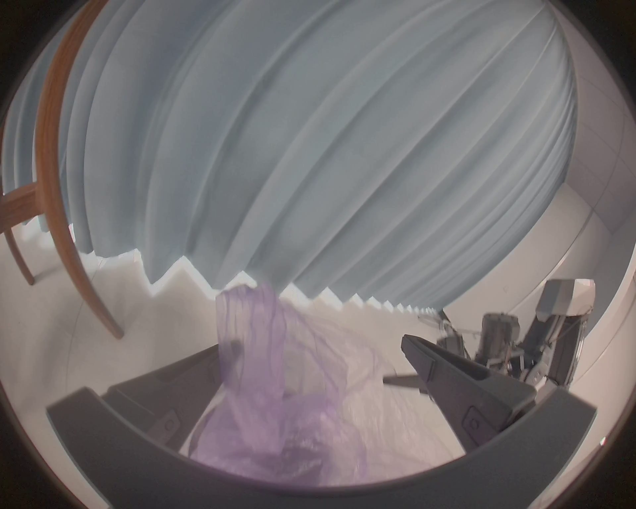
range the surface at (372, 304) to the surface at (278, 213)	854 millimetres
camera-to-surface at (391, 367) distance	739 millimetres
depth diff the surface at (372, 304) - the surface at (329, 306)	248 millimetres
additional distance the surface at (463, 213) beyond the surface at (179, 172)	385 millimetres
the surface at (278, 213) depth value	450 millimetres
estimated depth of the surface at (366, 155)	345 millimetres
true distance the surface at (391, 367) to the surface at (179, 172)	1081 millimetres
